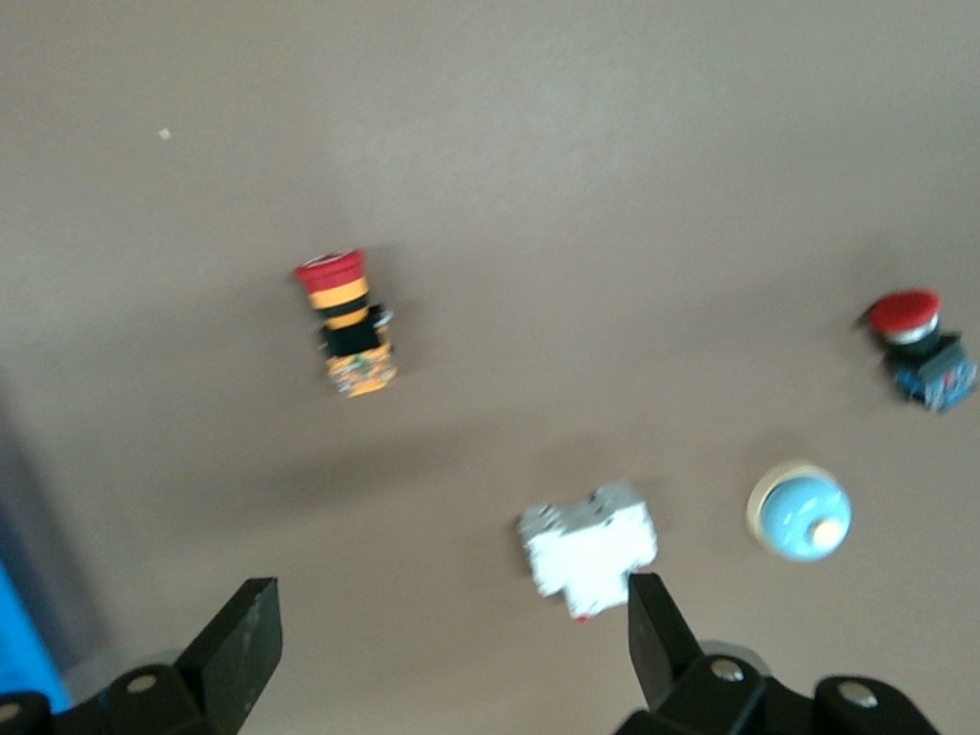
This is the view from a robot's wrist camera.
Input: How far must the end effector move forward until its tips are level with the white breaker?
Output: 8 inches.
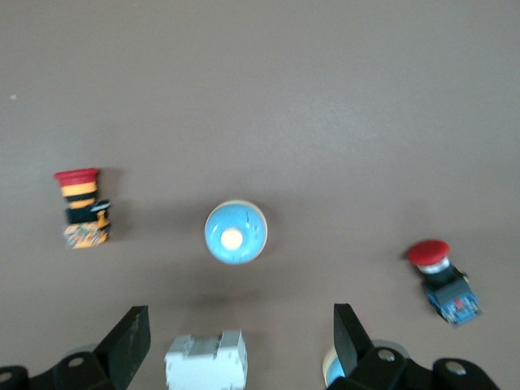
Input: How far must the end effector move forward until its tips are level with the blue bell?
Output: 5 inches.
